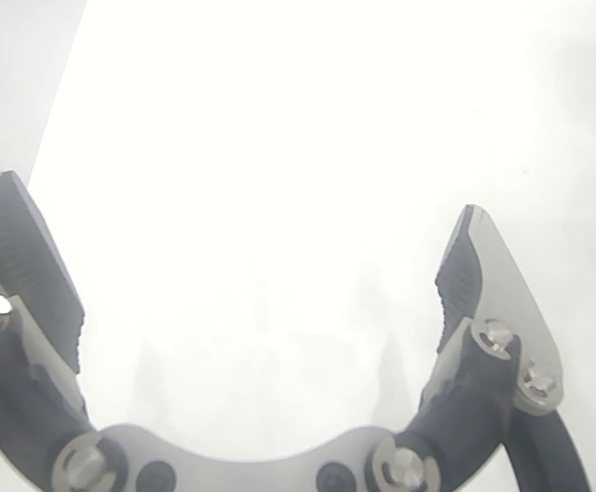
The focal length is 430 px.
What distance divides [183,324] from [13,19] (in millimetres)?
1970

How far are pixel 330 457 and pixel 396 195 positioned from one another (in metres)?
0.20

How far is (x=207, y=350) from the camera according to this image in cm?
21.1

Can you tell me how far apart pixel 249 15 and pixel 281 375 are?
284 mm

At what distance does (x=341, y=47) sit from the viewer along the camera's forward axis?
30.8cm

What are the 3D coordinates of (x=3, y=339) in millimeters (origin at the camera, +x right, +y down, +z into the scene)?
(-50, 16, 69)

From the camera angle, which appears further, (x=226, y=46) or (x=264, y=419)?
(x=226, y=46)

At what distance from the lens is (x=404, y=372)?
0.20 m

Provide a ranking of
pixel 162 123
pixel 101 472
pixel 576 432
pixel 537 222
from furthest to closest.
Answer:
1. pixel 162 123
2. pixel 537 222
3. pixel 576 432
4. pixel 101 472

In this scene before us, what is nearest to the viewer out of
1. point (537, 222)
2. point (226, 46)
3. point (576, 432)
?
point (576, 432)

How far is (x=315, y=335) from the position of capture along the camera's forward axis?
0.699 ft

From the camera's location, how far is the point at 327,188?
251 millimetres

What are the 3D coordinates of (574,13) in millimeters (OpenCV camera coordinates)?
(211, -175, 314)

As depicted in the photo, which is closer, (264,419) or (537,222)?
(264,419)

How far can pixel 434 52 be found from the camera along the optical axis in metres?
0.30

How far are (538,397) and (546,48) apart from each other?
0.994 ft

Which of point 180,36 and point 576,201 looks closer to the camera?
point 576,201

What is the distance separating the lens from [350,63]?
0.30 m

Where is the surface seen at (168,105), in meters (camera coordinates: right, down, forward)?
(-0.092, -0.100, 0.289)

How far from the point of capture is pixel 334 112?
0.28 metres

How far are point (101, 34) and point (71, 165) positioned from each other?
0.480ft

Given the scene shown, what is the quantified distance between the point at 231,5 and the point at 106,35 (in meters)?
0.11

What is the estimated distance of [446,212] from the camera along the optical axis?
0.790ft
